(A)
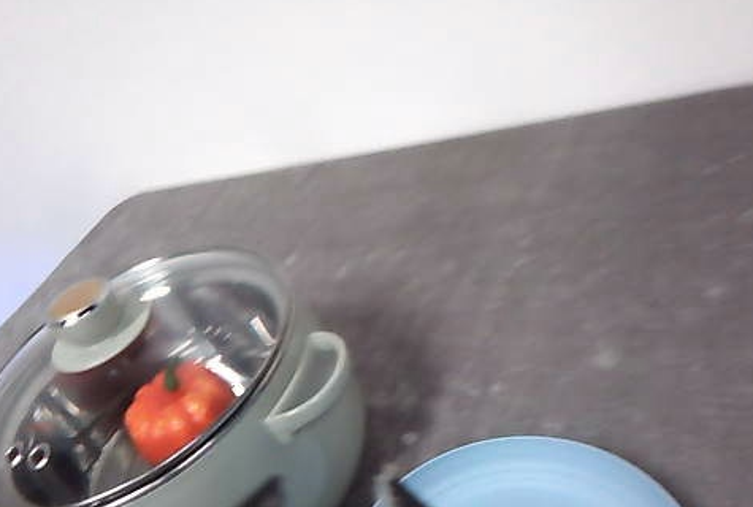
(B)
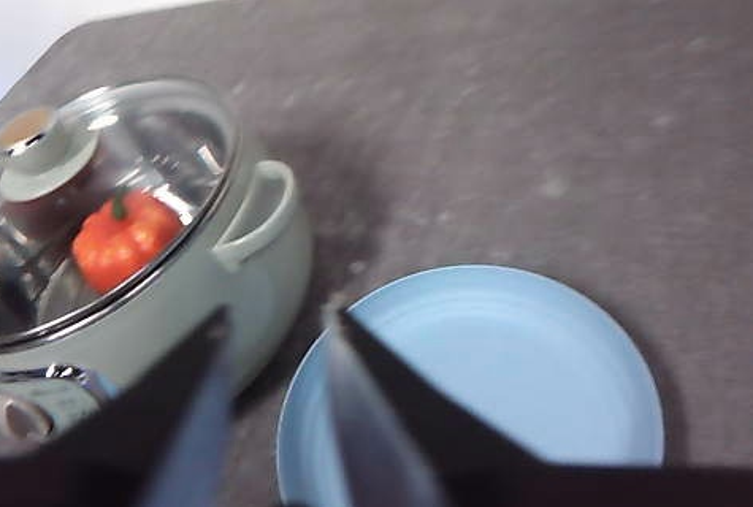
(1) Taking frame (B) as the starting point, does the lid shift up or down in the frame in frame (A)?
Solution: Down
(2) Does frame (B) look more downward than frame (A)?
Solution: Yes
